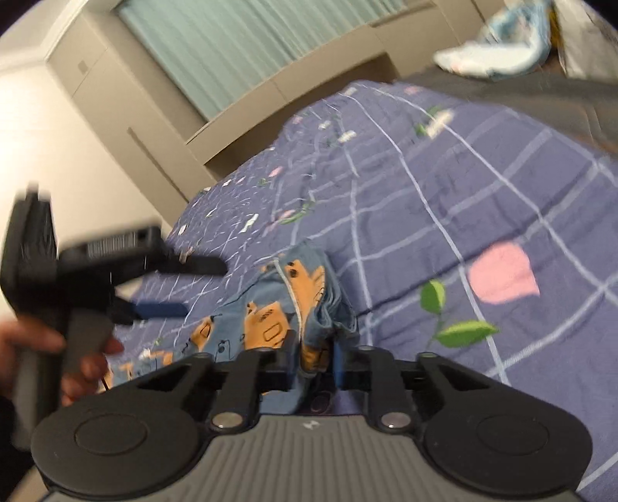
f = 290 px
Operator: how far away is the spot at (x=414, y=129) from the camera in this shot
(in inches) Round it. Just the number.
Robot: 13
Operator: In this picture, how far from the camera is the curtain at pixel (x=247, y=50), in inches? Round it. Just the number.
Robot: 65
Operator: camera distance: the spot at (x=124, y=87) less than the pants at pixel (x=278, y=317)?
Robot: no
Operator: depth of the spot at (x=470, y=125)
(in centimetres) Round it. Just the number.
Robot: 24
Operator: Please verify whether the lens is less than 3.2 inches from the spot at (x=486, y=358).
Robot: no
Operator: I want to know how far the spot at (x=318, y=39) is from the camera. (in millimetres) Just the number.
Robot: 1593
